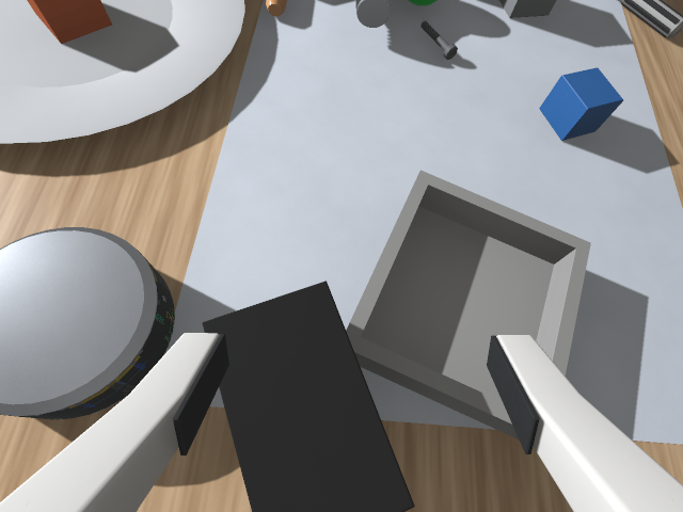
Is the distance from the camera to the bolt near (440, 41) smaller than the distance from the camera to the block near (304, 411)? Yes or no?
No.
What distance is the plate near (69, 83) from the camera at? Tell me briefly.
Looks like 0.278 m.
how far apart the block near (304, 411) and the bolt near (440, 41)
Answer in a sentence.
The distance is about 0.298 m.
